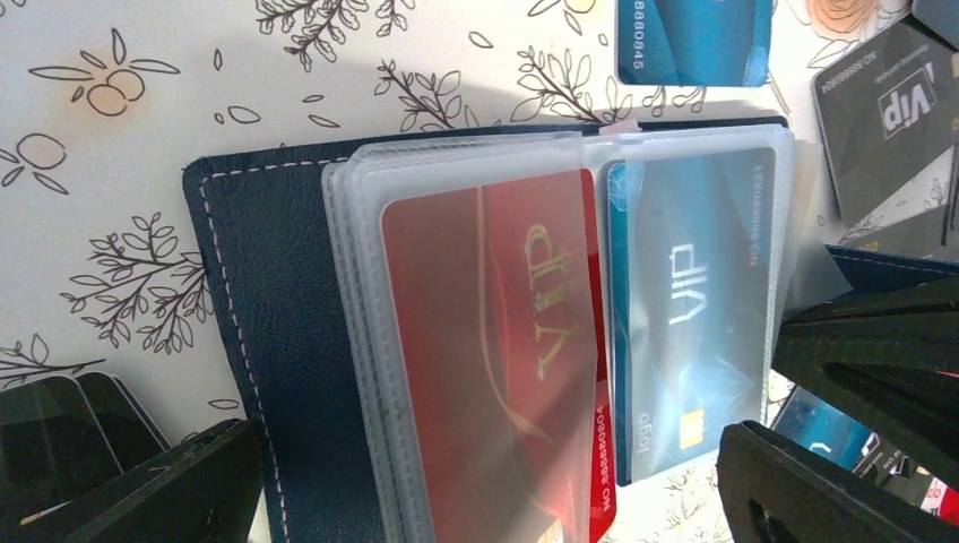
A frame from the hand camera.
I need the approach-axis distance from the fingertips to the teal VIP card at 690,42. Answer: Something like 7 centimetres.
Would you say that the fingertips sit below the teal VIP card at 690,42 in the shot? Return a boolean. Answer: True.
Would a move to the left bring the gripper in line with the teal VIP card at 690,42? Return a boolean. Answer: false
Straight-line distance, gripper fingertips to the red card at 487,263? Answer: 4 centimetres in a straight line.
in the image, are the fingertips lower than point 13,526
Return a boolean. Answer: False.
